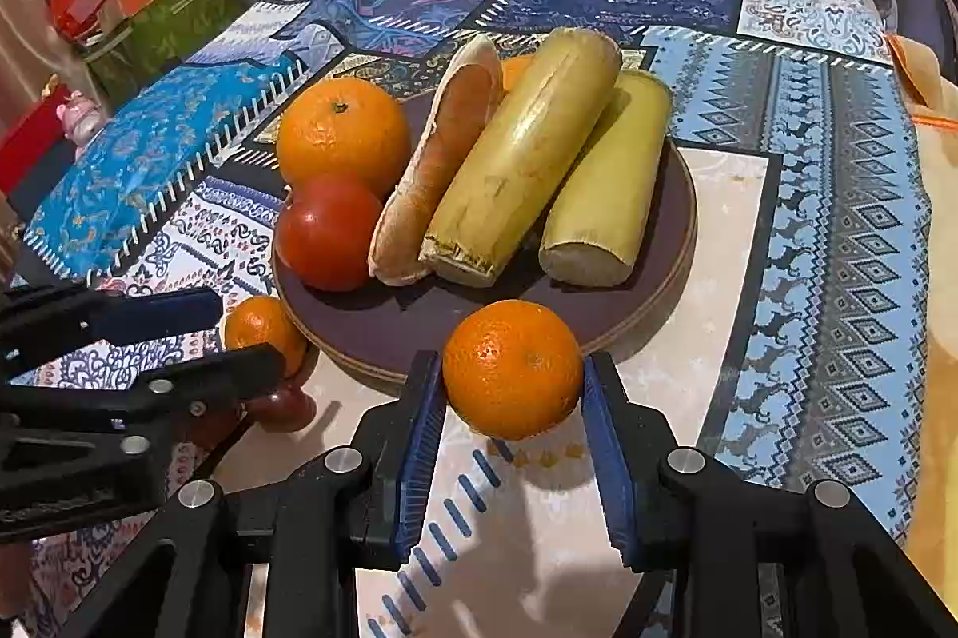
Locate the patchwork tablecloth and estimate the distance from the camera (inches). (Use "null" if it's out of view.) (x=804, y=167), 8.3 inches
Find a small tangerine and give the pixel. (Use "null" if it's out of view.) (x=513, y=368)
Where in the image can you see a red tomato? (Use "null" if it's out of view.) (x=328, y=233)
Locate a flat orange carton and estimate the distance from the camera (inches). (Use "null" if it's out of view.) null
